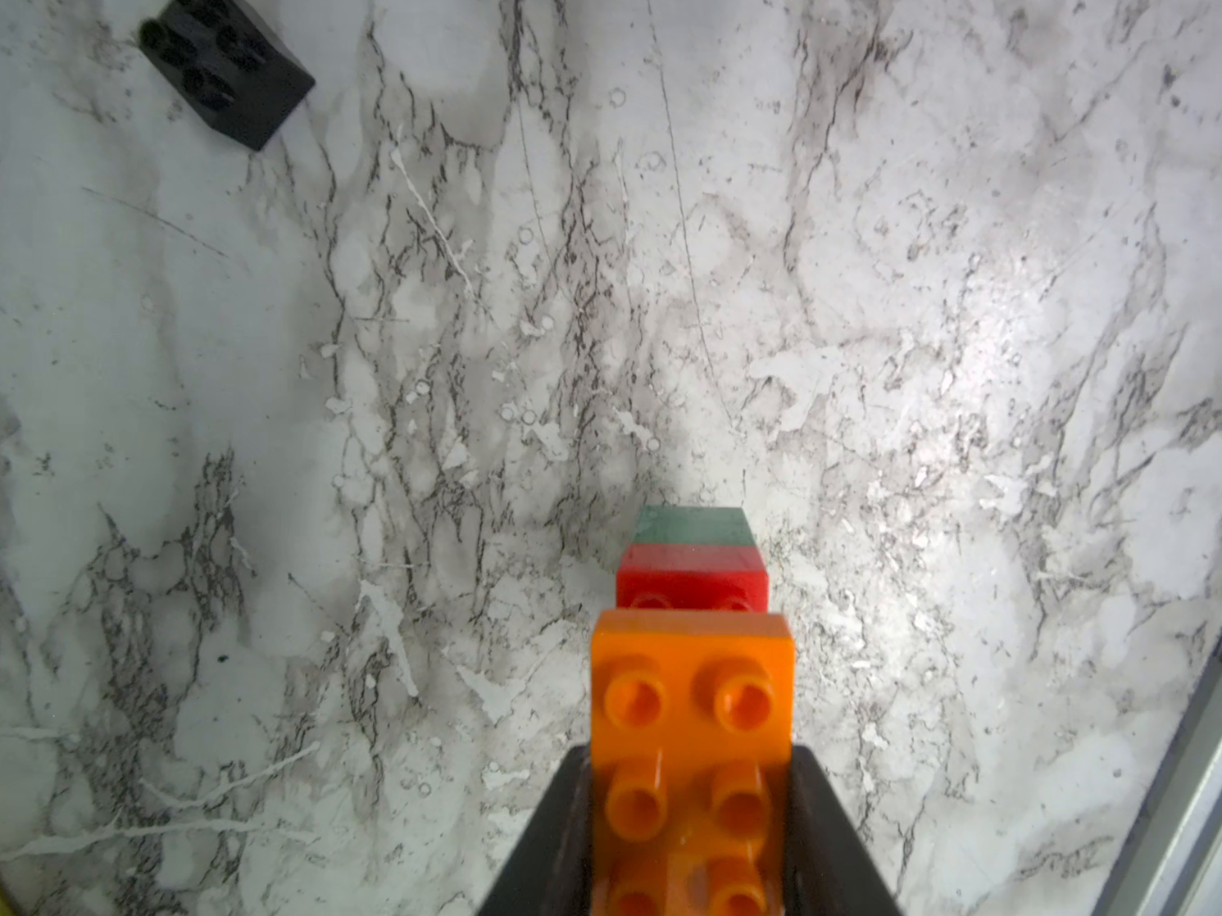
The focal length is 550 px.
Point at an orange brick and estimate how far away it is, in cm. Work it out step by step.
Position in the image: (691, 674)
Opposite edges: (594, 776), (785, 777)
Size in the image = sqrt((785 - 594)**2 + (777 - 776)**2) = 191 px
Actual size ~ 2.8 cm
Depth = focal length * actual size / size in the image = 550 * 2.8 / 191 = 8.1 cm
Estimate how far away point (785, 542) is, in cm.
20.3
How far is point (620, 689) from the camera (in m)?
0.08
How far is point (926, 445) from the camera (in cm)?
19.9
